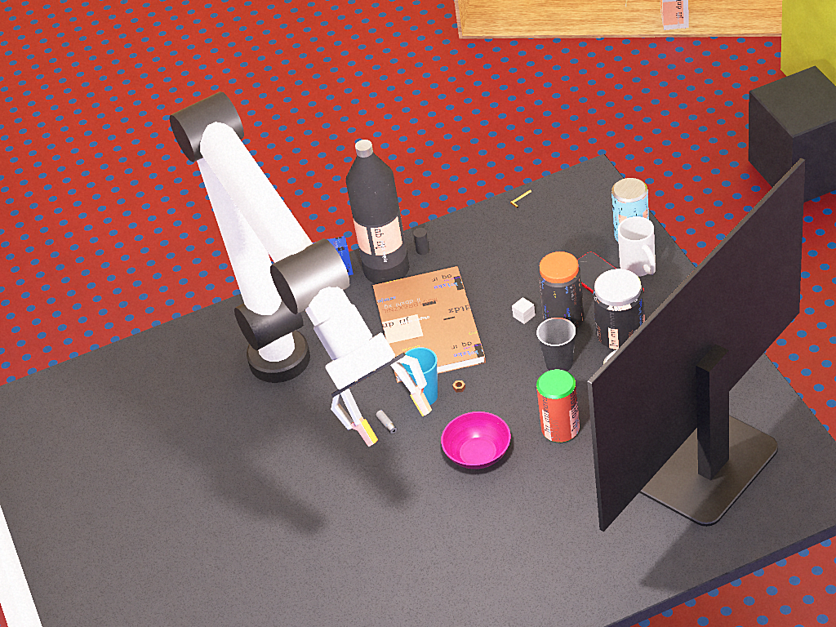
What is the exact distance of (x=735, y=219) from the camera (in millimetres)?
4502

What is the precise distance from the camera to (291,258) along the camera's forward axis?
9.396 ft

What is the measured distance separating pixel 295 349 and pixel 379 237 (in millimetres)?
259

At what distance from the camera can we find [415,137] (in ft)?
15.928

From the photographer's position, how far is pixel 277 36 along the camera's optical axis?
523.0cm

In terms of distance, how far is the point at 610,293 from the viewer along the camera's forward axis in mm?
3259

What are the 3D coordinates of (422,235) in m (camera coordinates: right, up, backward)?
(0.009, 0.148, -3.534)

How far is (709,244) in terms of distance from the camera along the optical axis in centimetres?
445.3

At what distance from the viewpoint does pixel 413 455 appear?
10.568 ft

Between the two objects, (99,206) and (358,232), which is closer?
(358,232)

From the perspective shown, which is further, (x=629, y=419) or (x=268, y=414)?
(x=268, y=414)

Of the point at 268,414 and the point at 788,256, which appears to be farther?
the point at 268,414

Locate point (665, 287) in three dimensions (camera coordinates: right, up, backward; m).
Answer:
(0.456, 0.047, -3.427)

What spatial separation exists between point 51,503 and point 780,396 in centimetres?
128.0

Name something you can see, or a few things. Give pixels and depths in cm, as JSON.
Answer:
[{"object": "cup", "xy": [557, 343], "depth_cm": 332.6}, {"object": "cube", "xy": [523, 310], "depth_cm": 339.1}]

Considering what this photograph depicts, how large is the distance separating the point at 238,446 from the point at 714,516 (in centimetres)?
84.2

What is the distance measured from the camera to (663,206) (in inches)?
179.60

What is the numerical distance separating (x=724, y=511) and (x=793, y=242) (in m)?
0.453
